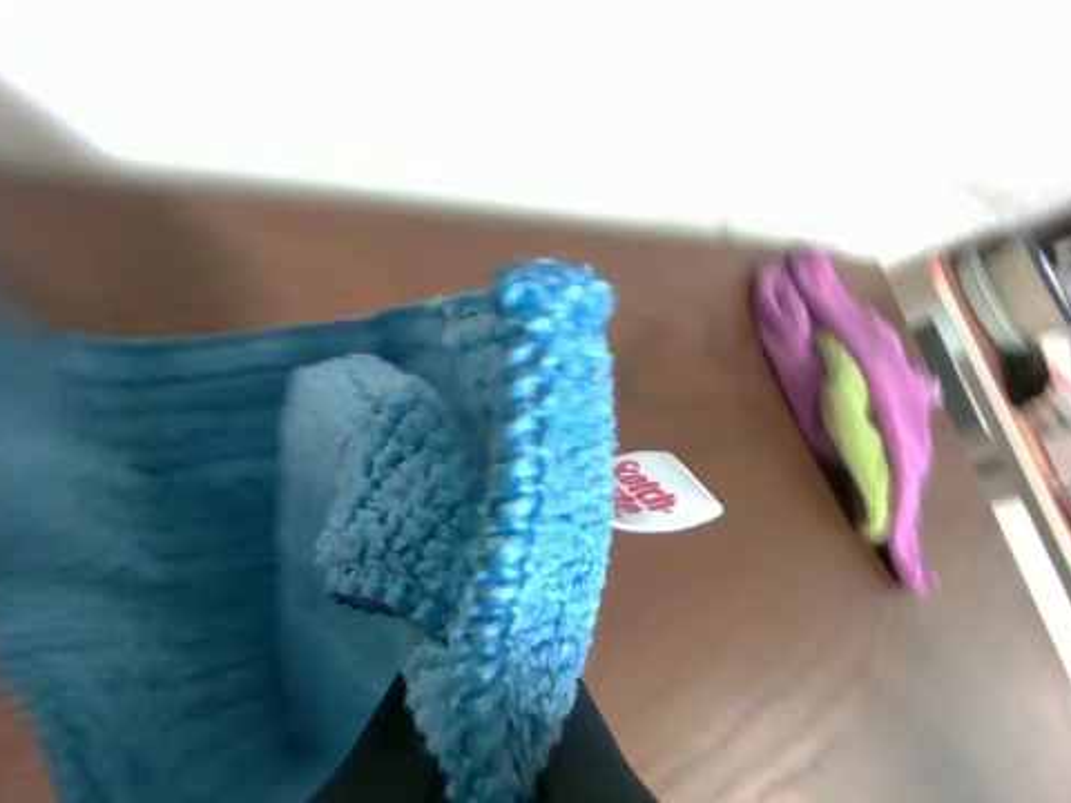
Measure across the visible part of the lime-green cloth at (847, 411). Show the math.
Physical size ≈ 17.2 cm
Edge pixels: (824, 331), (885, 541)
Size in pixels = √((885 − 824)² + (541 − 331)²) = 219 px
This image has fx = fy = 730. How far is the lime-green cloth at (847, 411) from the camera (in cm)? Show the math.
Depth = focal length × physical size / size in pixels = 730 × 17.2 / 219 = 57.3 cm
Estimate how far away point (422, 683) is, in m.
0.072
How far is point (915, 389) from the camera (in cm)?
56.7
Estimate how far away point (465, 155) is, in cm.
38.7
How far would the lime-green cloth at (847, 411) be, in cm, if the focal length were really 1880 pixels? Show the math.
Depth = focal length × physical size / size in pixels = 1880 × 17.2 / 219 = 147.7 cm
